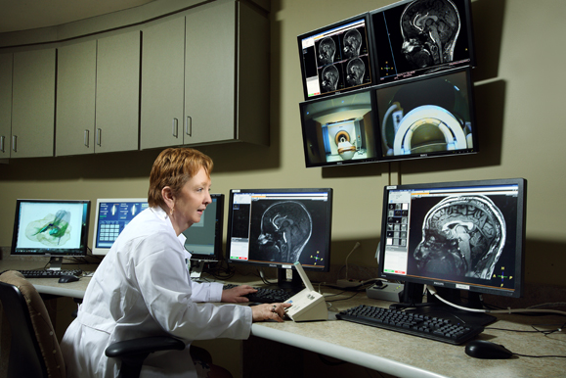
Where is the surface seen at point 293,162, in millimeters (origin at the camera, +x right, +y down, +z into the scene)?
(63, -158, 2367)

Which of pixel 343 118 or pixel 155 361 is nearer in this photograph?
pixel 155 361

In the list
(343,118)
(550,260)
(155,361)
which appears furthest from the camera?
(343,118)

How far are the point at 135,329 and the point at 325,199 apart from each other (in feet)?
3.10

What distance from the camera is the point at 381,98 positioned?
75.7 inches

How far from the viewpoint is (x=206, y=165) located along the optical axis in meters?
1.50

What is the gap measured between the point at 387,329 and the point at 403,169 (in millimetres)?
931

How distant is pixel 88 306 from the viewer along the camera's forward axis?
4.23 ft

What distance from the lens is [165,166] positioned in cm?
142

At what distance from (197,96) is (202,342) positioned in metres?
1.57

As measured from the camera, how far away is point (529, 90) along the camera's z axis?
1623 millimetres

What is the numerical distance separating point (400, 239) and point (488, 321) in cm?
40

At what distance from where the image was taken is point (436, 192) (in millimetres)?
1462

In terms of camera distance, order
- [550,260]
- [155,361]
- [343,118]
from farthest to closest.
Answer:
[343,118] > [550,260] > [155,361]

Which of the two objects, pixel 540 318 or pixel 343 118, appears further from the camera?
pixel 343 118

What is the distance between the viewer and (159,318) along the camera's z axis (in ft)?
3.85

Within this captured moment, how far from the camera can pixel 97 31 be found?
113 inches

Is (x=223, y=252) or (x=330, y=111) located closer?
(x=330, y=111)

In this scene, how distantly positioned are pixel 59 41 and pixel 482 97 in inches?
117

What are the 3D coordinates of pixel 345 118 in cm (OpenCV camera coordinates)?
(32, -36, 207)

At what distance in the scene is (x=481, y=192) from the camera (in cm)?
134

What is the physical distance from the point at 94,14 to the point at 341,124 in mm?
2053

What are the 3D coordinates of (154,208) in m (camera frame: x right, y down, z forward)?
(-0.45, 0.07, 1.42)
